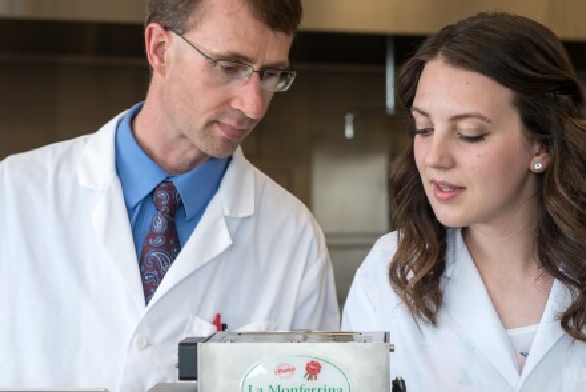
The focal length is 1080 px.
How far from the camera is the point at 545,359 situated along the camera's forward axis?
1597 millimetres

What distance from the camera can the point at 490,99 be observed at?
1601 millimetres

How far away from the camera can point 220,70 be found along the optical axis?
1722mm

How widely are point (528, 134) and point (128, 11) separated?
2.09 m

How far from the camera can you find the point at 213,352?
1.08 meters

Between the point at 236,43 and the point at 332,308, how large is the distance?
1.67 ft

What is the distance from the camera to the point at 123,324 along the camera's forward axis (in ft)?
5.72

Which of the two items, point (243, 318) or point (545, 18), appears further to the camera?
point (545, 18)

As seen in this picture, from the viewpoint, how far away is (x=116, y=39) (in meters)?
3.81

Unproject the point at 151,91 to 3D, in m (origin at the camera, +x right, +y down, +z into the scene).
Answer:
(-0.25, -0.18, 1.88)

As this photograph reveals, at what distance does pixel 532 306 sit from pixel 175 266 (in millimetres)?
576

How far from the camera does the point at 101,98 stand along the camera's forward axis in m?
4.14

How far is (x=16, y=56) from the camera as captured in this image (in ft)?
13.4

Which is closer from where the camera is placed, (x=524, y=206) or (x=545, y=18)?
(x=524, y=206)

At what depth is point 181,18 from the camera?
176 cm

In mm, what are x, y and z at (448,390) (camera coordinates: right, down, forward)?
(236, 295, 1626)

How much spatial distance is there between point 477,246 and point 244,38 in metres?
0.50

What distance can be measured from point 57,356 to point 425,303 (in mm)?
603

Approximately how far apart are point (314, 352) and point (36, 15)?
8.53 ft

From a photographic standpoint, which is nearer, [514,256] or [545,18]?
[514,256]

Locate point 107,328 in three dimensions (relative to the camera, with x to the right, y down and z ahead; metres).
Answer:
(-0.30, 0.21, 1.75)
